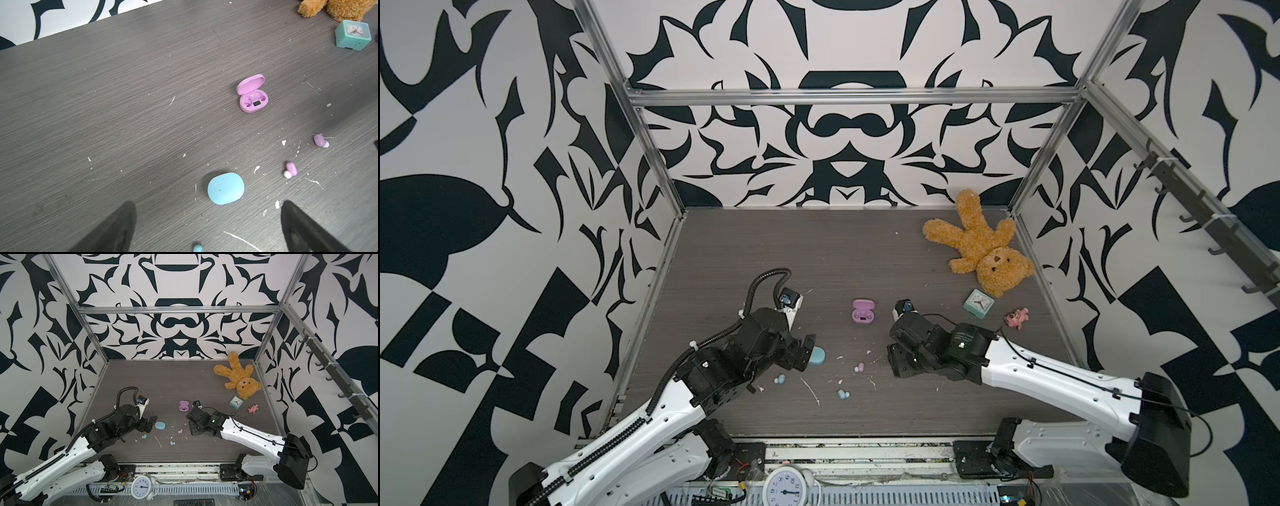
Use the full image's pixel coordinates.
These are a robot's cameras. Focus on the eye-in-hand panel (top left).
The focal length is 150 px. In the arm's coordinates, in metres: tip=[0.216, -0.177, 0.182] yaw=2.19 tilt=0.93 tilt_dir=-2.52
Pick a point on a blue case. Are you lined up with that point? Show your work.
Blue case: at (225, 187)
Going straight down, the gripper lands at: (205, 206)
Offset right in the image ≈ 0.031 m
Offset up in the image ≈ 0.025 m
Image right, in the arm's axes = (cos(yaw), sin(yaw)) = (cos(2.19), sin(2.19)) = (-0.580, 0.814)
Image up, in the arm's axes = (-sin(yaw), cos(yaw)) = (-0.814, -0.580)
Move = offset right * image right + offset up * image up = 0.031 * (-0.580, 0.814) + 0.025 * (-0.814, -0.580) = (-0.038, 0.011) m
Goal = tip + move = (0.216, -0.177) + (-0.038, 0.011) = (0.178, -0.166) m
Length of the move = sqrt((-0.038)^2 + 0.011^2) = 0.040 m
Lined up (within 0.02 m)? 0.040 >= 0.02, so no
